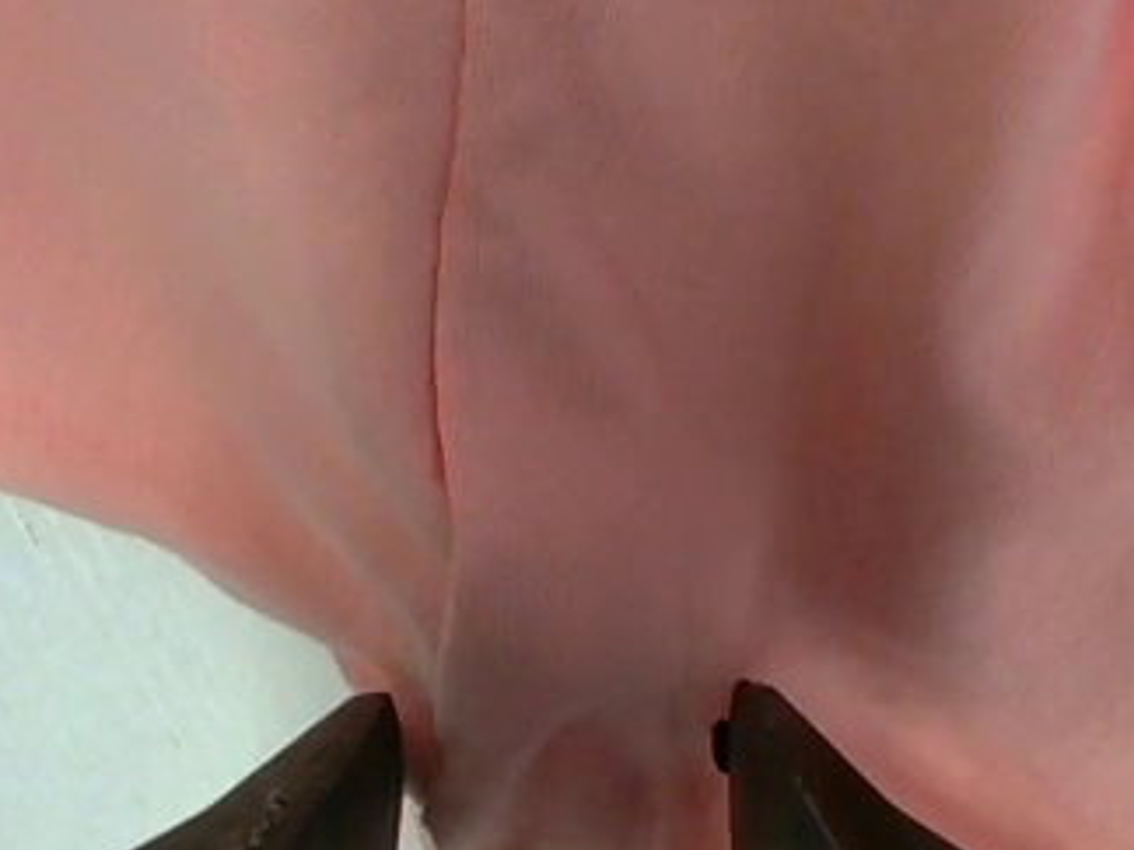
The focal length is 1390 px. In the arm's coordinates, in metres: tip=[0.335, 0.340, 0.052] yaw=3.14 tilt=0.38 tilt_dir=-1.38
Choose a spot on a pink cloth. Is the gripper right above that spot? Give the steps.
Pink cloth: pixel (1006, 225)
Where the gripper would land: (564, 713)
Error right in the image ≈ 0.041 m
Error up in the image ≈ 0.052 m
Image right, in the arm's axes = (cos(yaw), sin(yaw)) = (cos(3.14), sin(3.14)) = (-1.000, 0.002)
Image up, in the arm's axes = (-sin(yaw), cos(yaw)) = (-0.002, -1.000)
Move = error right × image right + error up × image up = 0.041 × (-1.000, 0.002) + 0.052 × (-0.002, -1.000) = (-0.041, -0.052) m
Target = tip + move = (0.335, 0.340) + (-0.041, -0.052) = (0.294, 0.288) m
Length of the move = √((-0.041)² + (-0.052)²) = 0.066 m
Lined up (within 0.02 m)? 0.066 ≥ 0.02, so no
